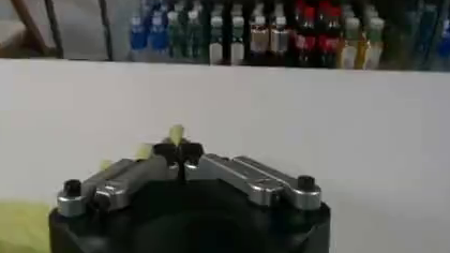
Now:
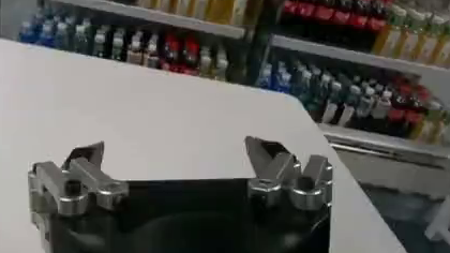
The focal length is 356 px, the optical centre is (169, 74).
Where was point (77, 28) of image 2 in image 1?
[189, 14]
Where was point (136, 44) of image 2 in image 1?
[260, 20]
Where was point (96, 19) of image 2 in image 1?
[208, 0]
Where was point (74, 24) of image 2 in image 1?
[185, 10]
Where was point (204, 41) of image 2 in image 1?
out of view
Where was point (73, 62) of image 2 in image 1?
[219, 79]
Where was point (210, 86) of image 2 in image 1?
[438, 82]
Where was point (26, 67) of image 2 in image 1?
[161, 99]
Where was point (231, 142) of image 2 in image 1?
out of view
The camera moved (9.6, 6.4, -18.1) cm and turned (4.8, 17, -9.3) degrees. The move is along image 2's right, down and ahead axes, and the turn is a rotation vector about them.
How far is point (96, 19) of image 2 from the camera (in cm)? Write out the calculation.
In image 1: (208, 0)
Lens distortion: small
Corrected for the turn = (208, 0) rotated by (-4.8, -17, 9.3) degrees = (111, 29)
Disparity in x = 111 - 96 = 15 px
Pixels from centre = 111 - 169 = -58 px
Depth = (focal length * move right - pixels from centre * move ahead) / disparity = (356 * 9.6 - (-58) * (-18.1)) / 15 = (3417.6 - 1049.8) / 15 = 2367.8 / 15 = 157.9 cm
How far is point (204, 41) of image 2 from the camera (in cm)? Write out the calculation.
In image 1: out of view, so can't triangulate
Depth ≈ 160.0 cm
